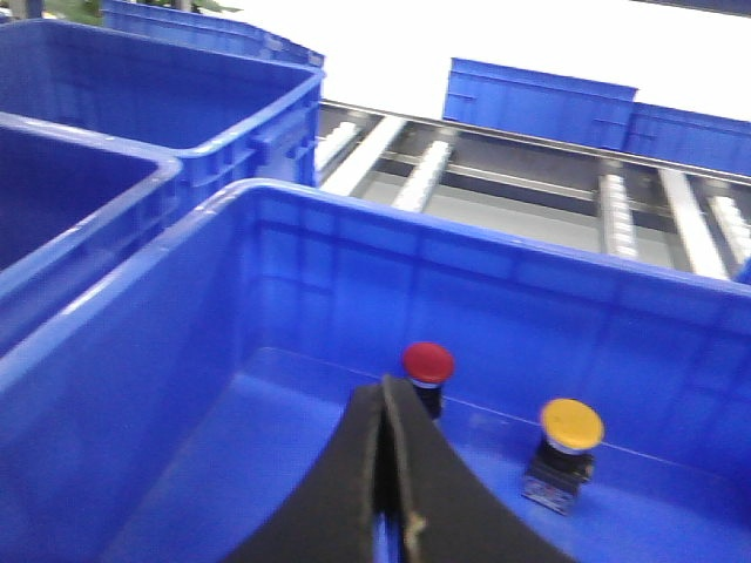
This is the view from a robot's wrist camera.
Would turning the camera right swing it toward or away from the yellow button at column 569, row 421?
toward
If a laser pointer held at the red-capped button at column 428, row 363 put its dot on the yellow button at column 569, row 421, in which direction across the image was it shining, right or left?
right
